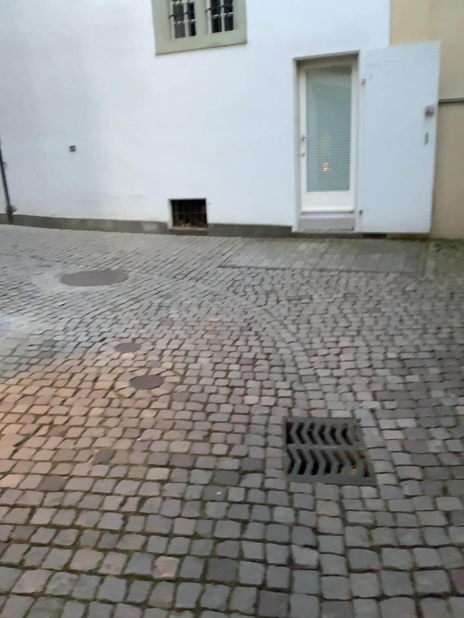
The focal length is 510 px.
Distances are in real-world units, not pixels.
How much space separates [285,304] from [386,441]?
2012mm

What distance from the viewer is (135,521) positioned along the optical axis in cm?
197

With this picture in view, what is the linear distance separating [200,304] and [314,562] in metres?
2.91

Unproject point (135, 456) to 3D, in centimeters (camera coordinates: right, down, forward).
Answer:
(-45, 72, 238)

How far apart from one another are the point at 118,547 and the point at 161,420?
0.91 m

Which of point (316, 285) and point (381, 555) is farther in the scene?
point (316, 285)

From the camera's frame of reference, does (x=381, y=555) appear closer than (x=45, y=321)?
Yes

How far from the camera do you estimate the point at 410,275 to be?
465 centimetres

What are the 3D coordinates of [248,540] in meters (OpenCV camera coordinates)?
(0.07, 0.87, 1.85)

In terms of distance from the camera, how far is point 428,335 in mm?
3553

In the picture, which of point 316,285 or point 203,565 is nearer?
point 203,565

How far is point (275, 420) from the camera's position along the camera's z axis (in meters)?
2.72

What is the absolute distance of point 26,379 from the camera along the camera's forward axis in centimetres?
320

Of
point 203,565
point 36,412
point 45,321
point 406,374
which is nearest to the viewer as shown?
point 203,565

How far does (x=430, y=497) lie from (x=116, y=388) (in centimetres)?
180

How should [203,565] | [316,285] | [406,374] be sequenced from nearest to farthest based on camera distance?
[203,565] < [406,374] < [316,285]

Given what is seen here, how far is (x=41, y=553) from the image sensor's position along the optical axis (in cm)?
182

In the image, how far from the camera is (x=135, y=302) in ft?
15.1

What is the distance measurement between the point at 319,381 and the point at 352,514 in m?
1.17

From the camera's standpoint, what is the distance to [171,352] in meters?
3.54

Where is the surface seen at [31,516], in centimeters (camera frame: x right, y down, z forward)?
(-78, 84, 201)

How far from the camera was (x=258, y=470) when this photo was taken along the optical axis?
7.46 ft

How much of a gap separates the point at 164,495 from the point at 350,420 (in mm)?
1093
